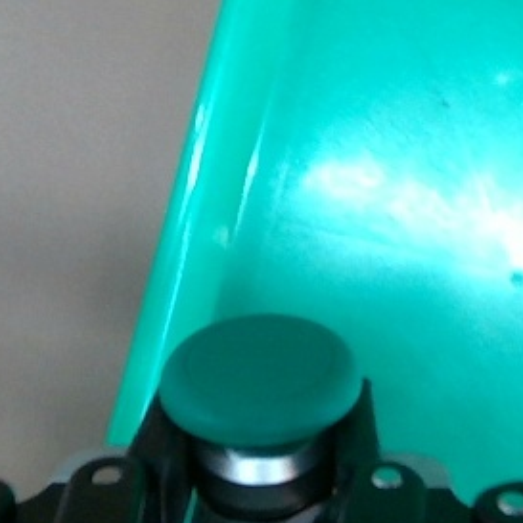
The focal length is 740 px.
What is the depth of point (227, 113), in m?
0.27
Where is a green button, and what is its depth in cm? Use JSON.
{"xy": [261, 380], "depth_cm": 14.0}
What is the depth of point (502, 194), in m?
0.27
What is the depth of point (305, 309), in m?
0.28
